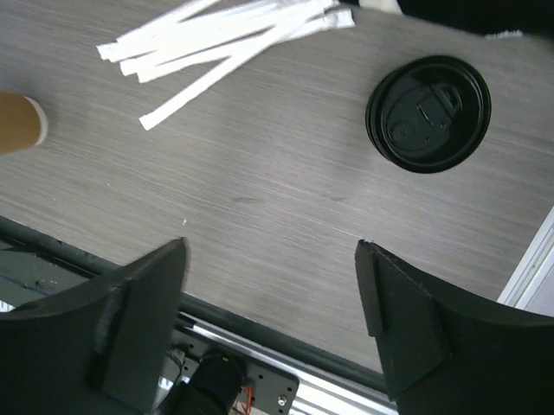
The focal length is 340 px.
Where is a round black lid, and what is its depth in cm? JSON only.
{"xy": [428, 111], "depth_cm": 27.7}
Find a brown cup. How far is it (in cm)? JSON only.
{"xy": [19, 124], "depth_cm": 38.0}
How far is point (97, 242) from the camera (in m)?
0.453
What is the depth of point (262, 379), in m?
0.441
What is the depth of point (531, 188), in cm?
31.4
